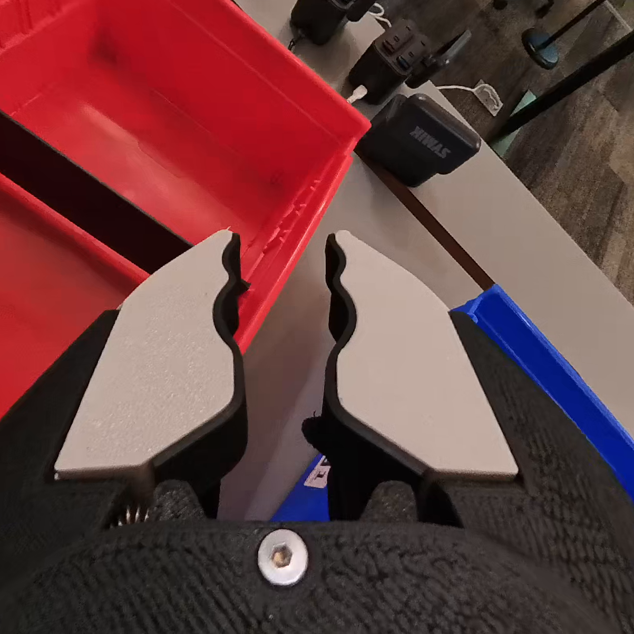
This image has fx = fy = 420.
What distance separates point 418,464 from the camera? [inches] Somewhere near 2.7 inches.
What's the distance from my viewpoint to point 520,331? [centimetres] It's roughly 31.0 centimetres from the lens.
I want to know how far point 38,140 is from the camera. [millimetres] Close to 187 millimetres.
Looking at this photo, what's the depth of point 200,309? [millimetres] 93 millimetres from the camera.
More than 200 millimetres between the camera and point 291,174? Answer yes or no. Yes
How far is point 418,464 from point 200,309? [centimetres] 5.3 centimetres or so.
